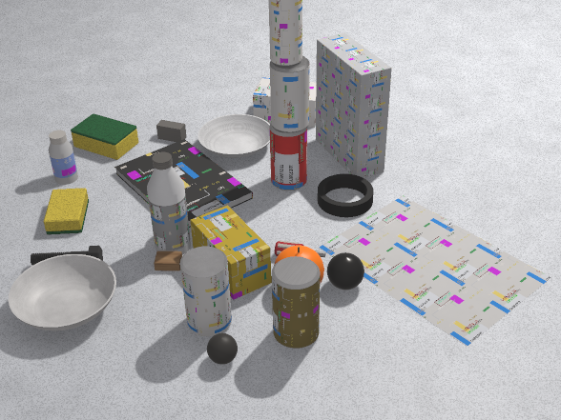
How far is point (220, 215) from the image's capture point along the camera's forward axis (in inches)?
49.44

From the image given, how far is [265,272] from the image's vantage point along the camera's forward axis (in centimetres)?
121.6

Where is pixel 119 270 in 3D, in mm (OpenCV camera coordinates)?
(-258, 98, 1264)

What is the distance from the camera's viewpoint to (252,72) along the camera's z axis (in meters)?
1.800

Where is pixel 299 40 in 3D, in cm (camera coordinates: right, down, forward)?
(3.0, -27.3, 126.9)

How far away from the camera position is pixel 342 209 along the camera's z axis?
1.356 metres

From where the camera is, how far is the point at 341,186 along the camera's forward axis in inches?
56.38

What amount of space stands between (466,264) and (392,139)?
38.0 centimetres

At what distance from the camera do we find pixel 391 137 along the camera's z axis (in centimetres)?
156.8

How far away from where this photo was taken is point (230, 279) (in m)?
1.187

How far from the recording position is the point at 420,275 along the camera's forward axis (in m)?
1.245

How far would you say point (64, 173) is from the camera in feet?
4.740

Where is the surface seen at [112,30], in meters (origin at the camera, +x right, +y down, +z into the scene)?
(-0.430, -0.458, 1.999)

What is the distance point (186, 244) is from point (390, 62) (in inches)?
30.77

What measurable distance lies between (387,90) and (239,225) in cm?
36.3

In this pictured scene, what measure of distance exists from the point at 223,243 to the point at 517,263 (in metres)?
0.466

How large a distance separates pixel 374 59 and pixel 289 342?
1.750 ft
